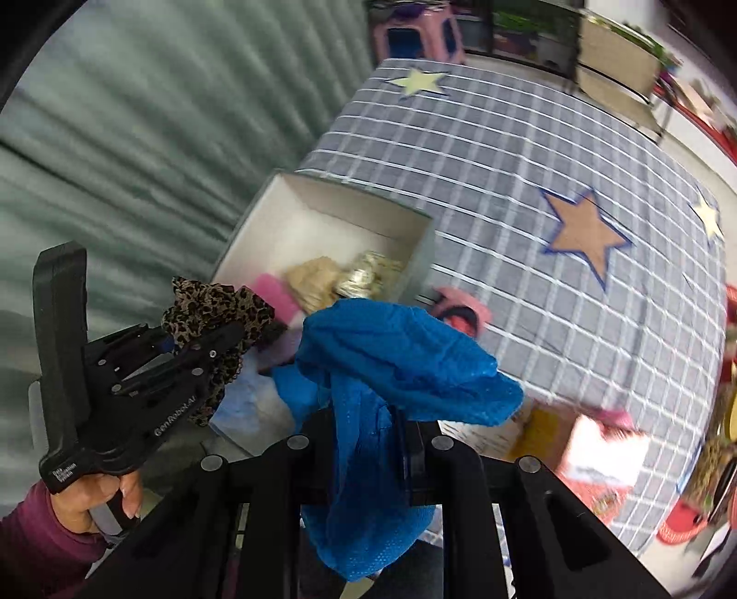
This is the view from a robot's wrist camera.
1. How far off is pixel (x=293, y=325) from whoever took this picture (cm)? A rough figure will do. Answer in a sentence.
The distance between the camera and pixel (x=293, y=325) comes out to 33 centimetres.
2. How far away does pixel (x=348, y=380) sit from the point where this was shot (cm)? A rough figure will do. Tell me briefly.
Pixel (x=348, y=380) appears at a camera distance of 9 centimetres.
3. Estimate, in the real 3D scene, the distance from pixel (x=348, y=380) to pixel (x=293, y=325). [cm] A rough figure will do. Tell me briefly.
From pixel (x=348, y=380) to pixel (x=293, y=325) it is 25 centimetres.
